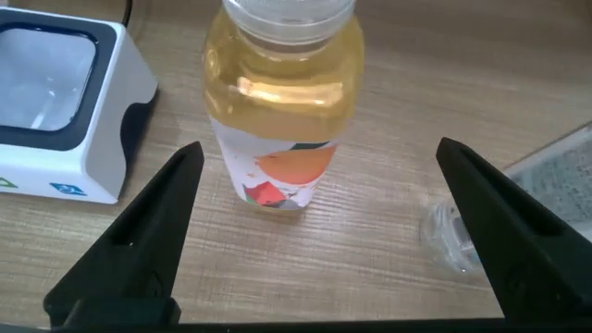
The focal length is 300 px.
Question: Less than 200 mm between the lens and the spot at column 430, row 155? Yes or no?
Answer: no

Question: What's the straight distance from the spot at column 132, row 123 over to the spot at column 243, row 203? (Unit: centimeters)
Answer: 10.4 cm

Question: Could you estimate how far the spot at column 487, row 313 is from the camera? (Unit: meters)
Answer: 0.219 m

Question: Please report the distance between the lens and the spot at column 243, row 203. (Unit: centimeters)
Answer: 23.3 cm

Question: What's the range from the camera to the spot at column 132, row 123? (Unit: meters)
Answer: 0.229 m

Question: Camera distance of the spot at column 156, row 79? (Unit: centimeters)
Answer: 26.6 cm

